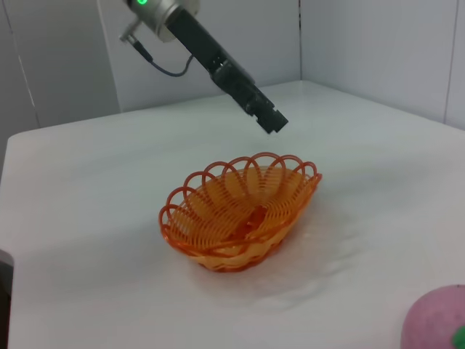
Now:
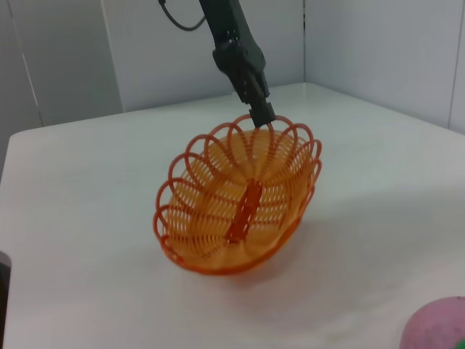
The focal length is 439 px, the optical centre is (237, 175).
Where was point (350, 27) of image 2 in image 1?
[346, 24]
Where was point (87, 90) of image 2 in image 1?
[84, 91]
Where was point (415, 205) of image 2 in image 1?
[414, 198]
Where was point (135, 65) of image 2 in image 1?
[132, 65]
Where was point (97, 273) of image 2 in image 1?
[100, 270]
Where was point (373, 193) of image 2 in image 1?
[371, 187]
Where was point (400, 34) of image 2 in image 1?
[396, 31]
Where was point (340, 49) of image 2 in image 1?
[336, 47]
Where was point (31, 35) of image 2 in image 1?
[28, 37]
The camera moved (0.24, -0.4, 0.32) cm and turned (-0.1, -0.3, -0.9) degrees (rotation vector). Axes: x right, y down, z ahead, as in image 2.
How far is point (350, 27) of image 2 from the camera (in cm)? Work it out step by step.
In image 1: (346, 24)
Lens distortion: small
Corrected for the turn = (346, 24) rotated by (0.1, 0.3, 0.9) degrees = (351, 25)
Shift in y = 25 - 27 = -2 px, too small to triangulate
Estimated depth: about 79.9 cm
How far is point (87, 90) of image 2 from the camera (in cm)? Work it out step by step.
In image 1: (84, 91)
Lens distortion: small
Corrected for the turn = (84, 91) rotated by (0.1, 0.3, 0.9) degrees = (88, 88)
Shift in y = 88 - 90 = -2 px, too small to triangulate
Estimated depth: about 108.5 cm
